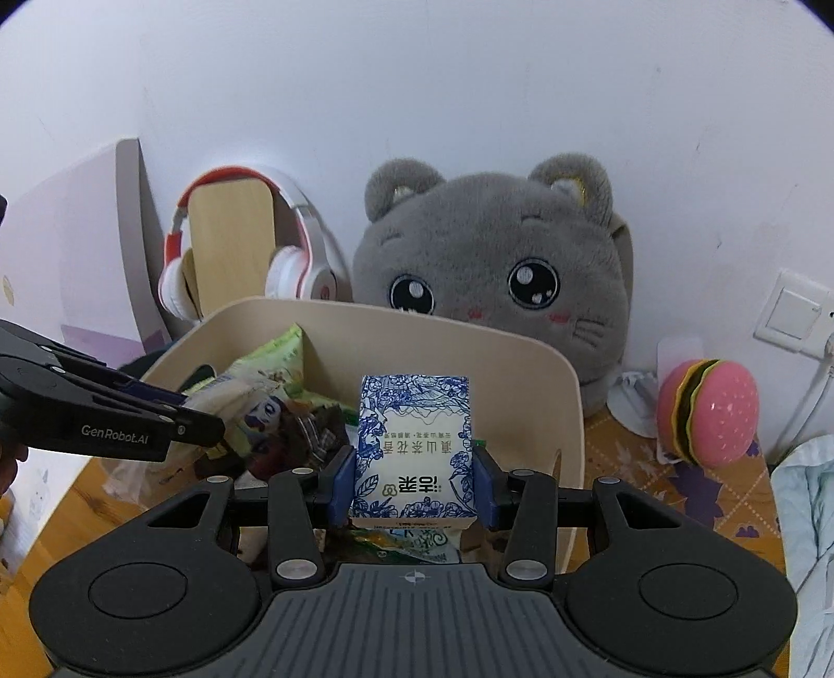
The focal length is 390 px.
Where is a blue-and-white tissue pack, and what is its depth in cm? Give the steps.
Location: (415, 424)
Edge pixels: (413, 374), (413, 527)
Apparent size = 527 - 374 = 153 px
Physical size ≈ 5.6 cm
Distance from the camera = focal length × physical size / apparent size = 390 × 5.6 / 153 = 14.3 cm
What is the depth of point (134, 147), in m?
0.369
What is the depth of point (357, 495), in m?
0.125
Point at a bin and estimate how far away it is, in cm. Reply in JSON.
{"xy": [522, 385], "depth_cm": 28.0}
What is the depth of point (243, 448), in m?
0.276
